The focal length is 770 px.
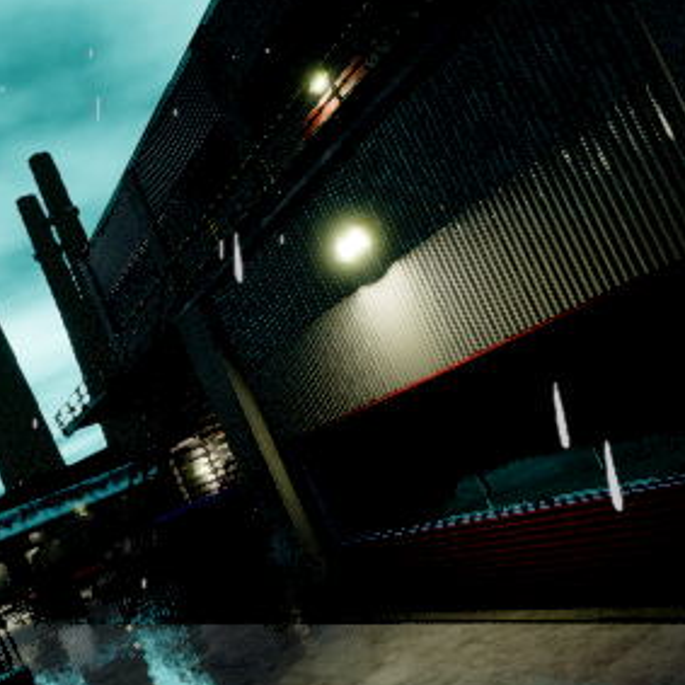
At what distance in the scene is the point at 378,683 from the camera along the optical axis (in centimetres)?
713

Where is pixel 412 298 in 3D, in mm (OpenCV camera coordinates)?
(639, -400, 8116)

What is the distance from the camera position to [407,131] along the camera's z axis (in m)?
7.57

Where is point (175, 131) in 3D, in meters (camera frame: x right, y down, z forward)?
(-5.88, -7.08, 26.61)

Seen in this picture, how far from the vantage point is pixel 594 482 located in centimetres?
718

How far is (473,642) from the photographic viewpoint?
731 cm

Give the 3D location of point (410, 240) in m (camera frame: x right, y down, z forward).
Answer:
(0.59, -0.96, 7.92)

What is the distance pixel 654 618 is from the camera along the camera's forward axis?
663 cm

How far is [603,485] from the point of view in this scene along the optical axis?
7112 millimetres

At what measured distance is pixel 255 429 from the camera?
11015mm

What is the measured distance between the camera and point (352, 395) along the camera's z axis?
9343 millimetres

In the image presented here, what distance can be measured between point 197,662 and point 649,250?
27.9 ft

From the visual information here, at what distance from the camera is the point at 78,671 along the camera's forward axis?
46.6ft

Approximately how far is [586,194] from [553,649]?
360 centimetres

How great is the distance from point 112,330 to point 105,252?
12.4ft
